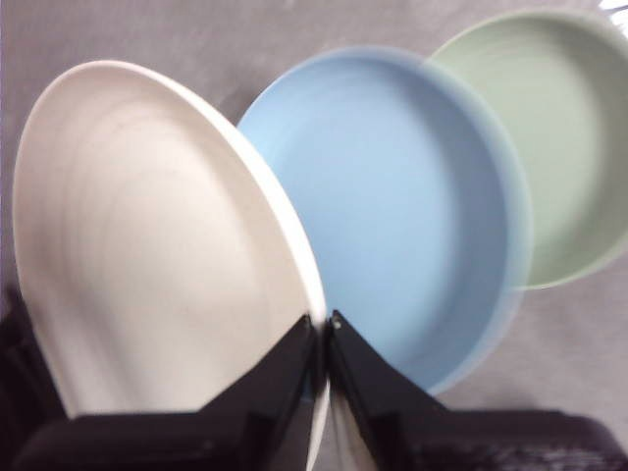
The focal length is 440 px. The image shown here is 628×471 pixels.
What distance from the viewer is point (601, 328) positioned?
1.391 feet

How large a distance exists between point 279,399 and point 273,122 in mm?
229

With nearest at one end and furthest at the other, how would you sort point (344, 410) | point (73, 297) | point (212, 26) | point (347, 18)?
1. point (344, 410)
2. point (73, 297)
3. point (212, 26)
4. point (347, 18)

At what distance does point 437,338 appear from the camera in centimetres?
24.1

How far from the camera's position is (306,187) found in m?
0.298

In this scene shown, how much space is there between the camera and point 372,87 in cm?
25.1

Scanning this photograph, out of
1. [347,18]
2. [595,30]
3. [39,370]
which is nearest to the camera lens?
[39,370]

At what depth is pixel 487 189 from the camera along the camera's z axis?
0.215 meters

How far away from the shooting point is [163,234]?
176 millimetres

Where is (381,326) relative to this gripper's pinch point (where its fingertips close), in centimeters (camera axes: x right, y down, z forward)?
(3.5, 2.4, 14.5)

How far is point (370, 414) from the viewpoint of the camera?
7.6cm

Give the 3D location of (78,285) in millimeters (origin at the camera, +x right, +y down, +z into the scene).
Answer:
(-120, 24, 220)

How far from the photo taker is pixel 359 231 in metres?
0.278

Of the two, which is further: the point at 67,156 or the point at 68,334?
the point at 68,334

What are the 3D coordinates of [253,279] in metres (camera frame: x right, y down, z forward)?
(-0.024, 0.015, 0.157)

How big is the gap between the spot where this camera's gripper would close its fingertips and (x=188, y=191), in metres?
0.079

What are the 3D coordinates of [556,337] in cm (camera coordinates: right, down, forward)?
(21.2, 9.1, 40.5)

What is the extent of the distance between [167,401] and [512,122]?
30.8 cm

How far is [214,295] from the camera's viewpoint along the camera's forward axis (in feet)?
0.554

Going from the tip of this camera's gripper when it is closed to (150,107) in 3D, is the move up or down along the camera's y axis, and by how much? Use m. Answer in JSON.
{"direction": "up", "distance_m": 0.075}

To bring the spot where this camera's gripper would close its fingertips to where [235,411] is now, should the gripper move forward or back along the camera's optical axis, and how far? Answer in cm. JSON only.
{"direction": "back", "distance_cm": 4.4}

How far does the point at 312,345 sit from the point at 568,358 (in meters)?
0.373

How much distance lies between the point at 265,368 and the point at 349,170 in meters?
0.198

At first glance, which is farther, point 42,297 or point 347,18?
point 347,18

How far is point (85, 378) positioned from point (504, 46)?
1.141 ft

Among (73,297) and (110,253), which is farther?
(73,297)

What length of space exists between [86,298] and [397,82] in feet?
0.632
